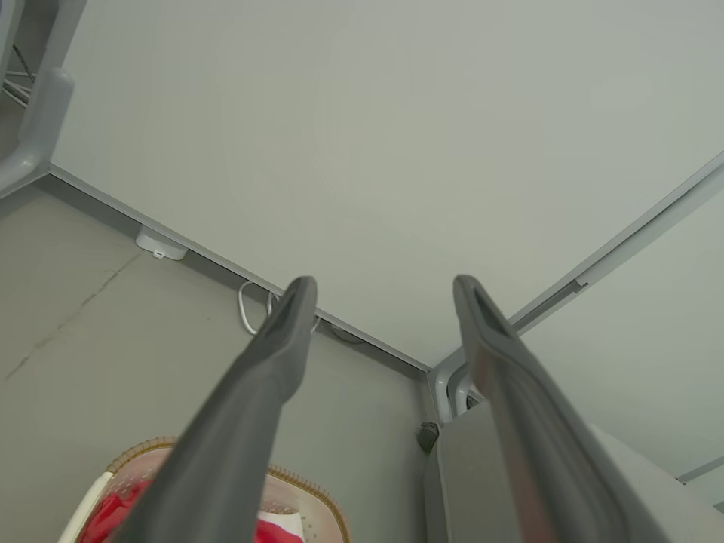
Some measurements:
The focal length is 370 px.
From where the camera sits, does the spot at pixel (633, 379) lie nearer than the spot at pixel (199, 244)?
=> No.
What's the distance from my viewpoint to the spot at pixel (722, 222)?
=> 69.5 cm.
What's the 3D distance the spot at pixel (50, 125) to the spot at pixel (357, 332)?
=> 69.0 cm.
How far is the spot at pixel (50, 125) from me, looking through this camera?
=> 62.6 cm.
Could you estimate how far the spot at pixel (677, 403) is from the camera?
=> 106.2 cm.
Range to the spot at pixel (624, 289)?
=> 81.0 cm.
